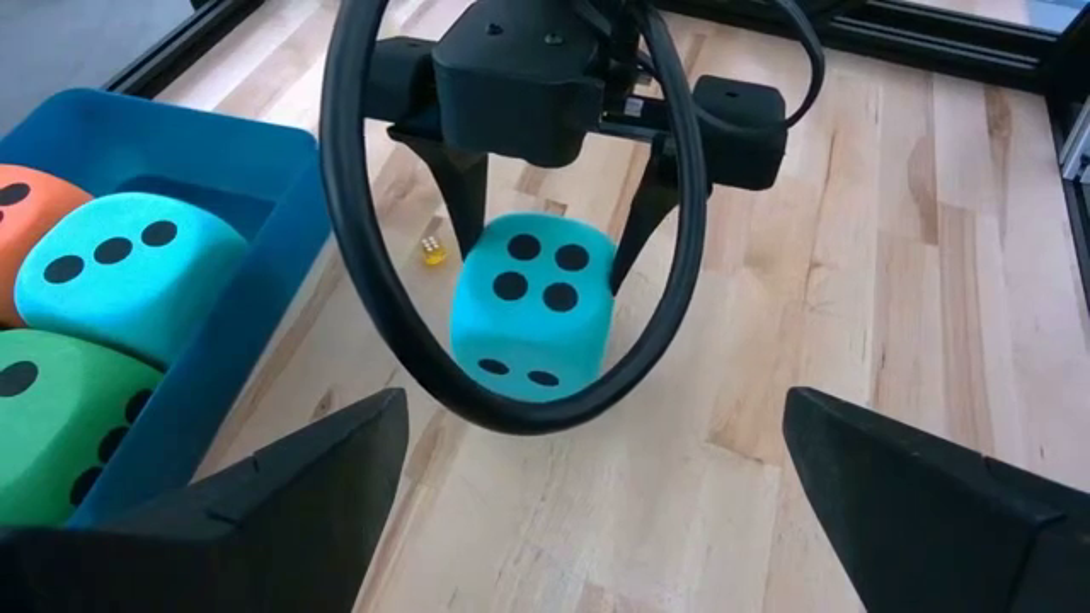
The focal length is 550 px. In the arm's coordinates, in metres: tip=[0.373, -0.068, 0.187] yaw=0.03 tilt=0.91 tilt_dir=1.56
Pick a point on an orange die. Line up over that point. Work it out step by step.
Orange die: pixel (40, 196)
Going straight down, the gripper lands at: (553, 558)
Gap right in the image: about -0.275 m
Gap up in the image: about 0.163 m
Image right, in the arm's axes = (cos(yaw), sin(yaw)) = (cos(0.03), sin(0.03)) = (1.000, 0.030)
Image up, in the arm's axes = (-sin(yaw), cos(yaw)) = (-0.030, 1.000)
Move = gap right * image right + gap up * image up = -0.275 * (1.000, 0.030) + 0.163 * (-0.030, 1.000) = (-0.280, 0.155) m
New position = tip + move = (0.373, -0.068) + (-0.280, 0.155) = (0.093, 0.087) m
Distance to move = sqrt((-0.280)^2 + 0.155^2) = 0.320 m
Lined up already (within 0.02 m)? 0.320 >= 0.02, so no
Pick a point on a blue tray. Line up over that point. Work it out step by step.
Blue tray: pixel (120, 143)
Going straight down, the gripper lands at: (553, 558)
Gap right in the image: about -0.304 m
Gap up in the image: about 0.262 m
Image right, in the arm's axes = (cos(yaw), sin(yaw)) = (cos(0.03), sin(0.03)) = (1.000, 0.030)
Image up, in the arm's axes = (-sin(yaw), cos(yaw)) = (-0.030, 1.000)
Move = gap right * image right + gap up * image up = -0.304 * (1.000, 0.030) + 0.262 * (-0.030, 1.000) = (-0.312, 0.253) m
New position = tip + move = (0.373, -0.068) + (-0.312, 0.253) = (0.061, 0.185) m
Distance to move = sqrt((-0.312)^2 + 0.253^2) = 0.402 m
Lined up already (within 0.02 m)? 0.402 >= 0.02, so no
